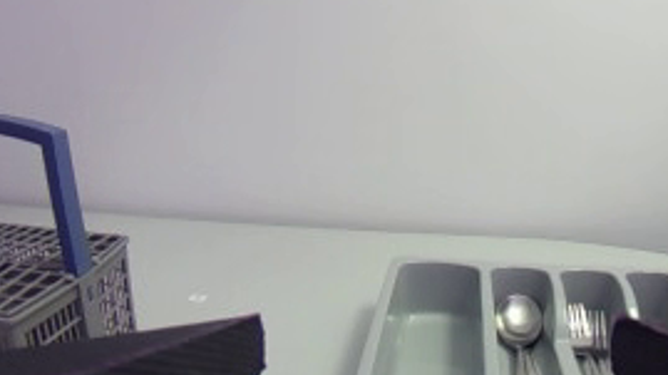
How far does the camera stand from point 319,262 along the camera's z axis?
687mm

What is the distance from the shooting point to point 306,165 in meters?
0.82

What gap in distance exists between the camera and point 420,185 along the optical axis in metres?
0.80

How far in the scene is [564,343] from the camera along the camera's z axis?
41.7 cm

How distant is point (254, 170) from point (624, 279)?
0.55 meters

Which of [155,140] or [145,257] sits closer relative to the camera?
[145,257]

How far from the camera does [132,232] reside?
0.78 m

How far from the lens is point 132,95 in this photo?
846 millimetres

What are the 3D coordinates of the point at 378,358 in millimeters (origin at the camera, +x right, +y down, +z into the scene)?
(29, 119, 381)

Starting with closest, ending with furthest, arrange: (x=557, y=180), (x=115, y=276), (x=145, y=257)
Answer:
(x=115, y=276) < (x=145, y=257) < (x=557, y=180)

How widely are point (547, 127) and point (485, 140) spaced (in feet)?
0.30

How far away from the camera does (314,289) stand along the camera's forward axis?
60.7 cm

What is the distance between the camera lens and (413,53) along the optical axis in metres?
0.76

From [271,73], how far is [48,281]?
54.2cm

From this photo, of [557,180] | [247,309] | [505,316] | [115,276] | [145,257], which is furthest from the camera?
[557,180]

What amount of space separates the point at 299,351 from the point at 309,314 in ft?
0.25

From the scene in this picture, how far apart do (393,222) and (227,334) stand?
73.9 cm

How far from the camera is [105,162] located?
34.64 inches

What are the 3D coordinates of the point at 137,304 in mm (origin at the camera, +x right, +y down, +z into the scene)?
(-208, 119, 558)

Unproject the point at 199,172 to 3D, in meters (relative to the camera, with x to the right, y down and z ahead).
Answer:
(-0.207, -0.022, 0.854)

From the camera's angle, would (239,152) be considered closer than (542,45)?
No

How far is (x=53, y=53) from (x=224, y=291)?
555mm

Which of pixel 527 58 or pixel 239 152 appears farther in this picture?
pixel 239 152
